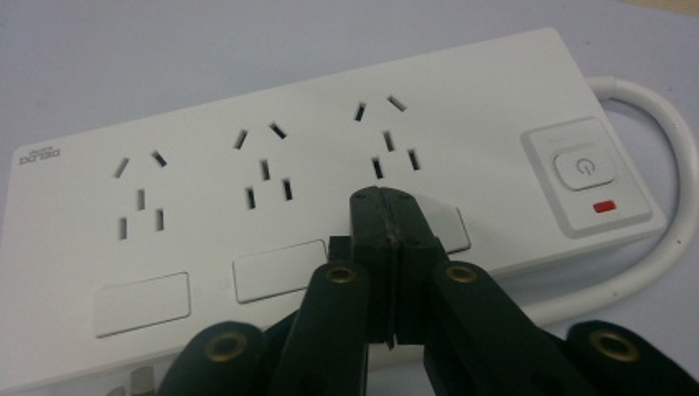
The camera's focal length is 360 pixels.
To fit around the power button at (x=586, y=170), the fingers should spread 2 centimetres.
